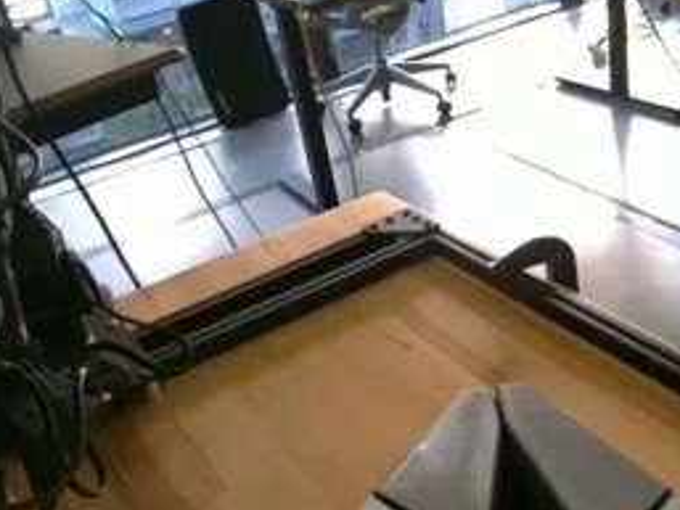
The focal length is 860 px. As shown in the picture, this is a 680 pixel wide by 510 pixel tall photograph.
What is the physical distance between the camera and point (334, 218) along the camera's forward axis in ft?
3.247

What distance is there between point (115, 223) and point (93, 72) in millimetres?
2068

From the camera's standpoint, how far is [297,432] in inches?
26.59

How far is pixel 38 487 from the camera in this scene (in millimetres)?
605

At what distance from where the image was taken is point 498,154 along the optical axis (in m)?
3.207

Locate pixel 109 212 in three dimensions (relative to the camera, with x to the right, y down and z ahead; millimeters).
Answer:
(-863, -159, 3355)

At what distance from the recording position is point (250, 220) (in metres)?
3.038

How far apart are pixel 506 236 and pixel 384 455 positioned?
210.0 cm

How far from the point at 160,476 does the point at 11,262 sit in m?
0.200

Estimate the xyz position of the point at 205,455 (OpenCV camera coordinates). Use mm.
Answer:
(-102, 156, 673)

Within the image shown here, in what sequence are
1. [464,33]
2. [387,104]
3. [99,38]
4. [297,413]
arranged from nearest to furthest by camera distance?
1. [297,413]
2. [99,38]
3. [387,104]
4. [464,33]

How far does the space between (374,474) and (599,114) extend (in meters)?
3.021

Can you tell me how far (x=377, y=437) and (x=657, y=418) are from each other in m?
0.208

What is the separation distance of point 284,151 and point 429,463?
3.536m

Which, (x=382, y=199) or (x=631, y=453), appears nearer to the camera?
(x=631, y=453)

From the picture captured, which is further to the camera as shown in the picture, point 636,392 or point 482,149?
point 482,149

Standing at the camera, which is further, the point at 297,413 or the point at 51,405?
the point at 297,413

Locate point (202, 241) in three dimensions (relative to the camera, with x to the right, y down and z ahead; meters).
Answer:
(-0.456, -0.043, 2.958)

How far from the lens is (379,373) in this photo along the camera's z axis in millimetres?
721

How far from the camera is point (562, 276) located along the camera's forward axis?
2.582 ft

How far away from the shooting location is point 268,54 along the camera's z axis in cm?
373.8

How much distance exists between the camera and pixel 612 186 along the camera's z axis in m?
2.802

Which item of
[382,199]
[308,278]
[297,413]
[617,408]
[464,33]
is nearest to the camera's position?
[617,408]
